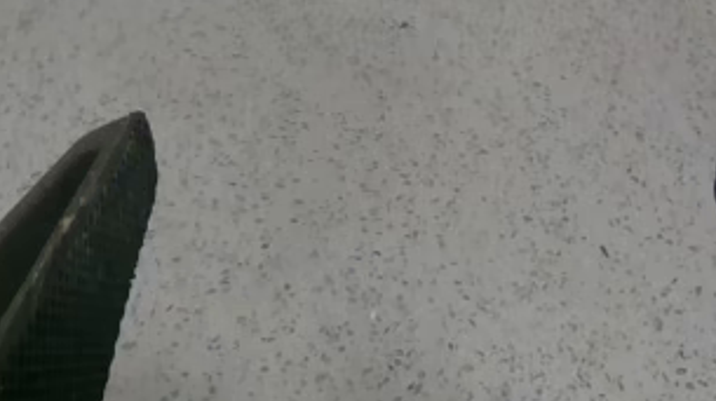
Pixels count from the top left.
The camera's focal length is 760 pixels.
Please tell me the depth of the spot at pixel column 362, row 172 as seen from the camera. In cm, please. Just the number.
36.6
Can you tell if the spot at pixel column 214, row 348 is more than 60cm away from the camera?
No
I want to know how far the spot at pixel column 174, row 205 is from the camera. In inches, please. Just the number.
13.4
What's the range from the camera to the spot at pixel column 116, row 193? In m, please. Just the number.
0.110
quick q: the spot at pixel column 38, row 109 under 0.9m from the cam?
Yes
